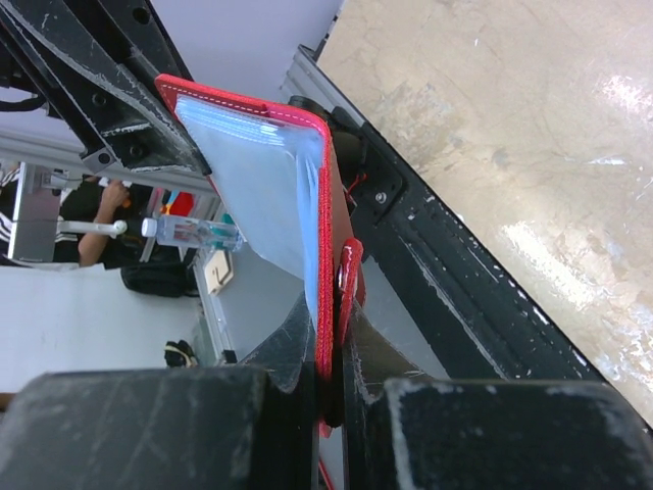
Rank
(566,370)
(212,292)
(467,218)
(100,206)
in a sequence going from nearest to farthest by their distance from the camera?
1. (566,370)
2. (467,218)
3. (212,292)
4. (100,206)

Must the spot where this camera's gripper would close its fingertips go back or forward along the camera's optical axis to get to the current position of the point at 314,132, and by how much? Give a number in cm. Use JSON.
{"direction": "back", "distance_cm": 2.7}

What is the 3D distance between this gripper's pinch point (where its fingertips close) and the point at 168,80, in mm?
104

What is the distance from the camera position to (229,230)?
794mm

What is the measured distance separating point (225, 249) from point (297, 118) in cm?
71.0

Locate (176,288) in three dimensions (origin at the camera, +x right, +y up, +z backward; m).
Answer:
(-1.136, -0.266, -2.867)

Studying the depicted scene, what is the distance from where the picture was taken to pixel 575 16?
0.336 meters

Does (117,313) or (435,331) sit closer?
(435,331)

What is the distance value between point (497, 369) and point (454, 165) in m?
0.206

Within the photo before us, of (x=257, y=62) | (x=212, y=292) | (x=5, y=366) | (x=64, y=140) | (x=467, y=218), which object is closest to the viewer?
(x=467, y=218)

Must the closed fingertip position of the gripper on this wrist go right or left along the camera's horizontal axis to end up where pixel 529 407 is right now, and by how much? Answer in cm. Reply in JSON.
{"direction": "right", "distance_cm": 1.7}

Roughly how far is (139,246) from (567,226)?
1.584 m

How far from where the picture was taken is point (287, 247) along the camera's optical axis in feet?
0.601

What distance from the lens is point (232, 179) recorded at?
0.553 feet

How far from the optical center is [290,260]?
19.1 centimetres

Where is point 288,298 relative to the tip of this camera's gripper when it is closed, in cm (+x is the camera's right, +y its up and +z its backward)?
(-7.3, -5.8, -49.8)

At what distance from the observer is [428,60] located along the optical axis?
0.465 m

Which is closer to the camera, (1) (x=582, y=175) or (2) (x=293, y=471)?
(2) (x=293, y=471)

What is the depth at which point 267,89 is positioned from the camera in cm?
74.1

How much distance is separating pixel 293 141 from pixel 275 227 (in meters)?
0.055

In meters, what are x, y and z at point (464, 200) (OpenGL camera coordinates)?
(0.133, 0.052, -0.408)

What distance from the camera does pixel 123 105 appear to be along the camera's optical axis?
20.3 centimetres

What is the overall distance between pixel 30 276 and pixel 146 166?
2.959m

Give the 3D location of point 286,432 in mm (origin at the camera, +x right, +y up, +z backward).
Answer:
(-6, -23, -51)

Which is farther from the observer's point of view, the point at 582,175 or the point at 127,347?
the point at 127,347

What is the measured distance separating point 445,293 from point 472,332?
49 mm

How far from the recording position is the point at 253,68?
70.0 centimetres
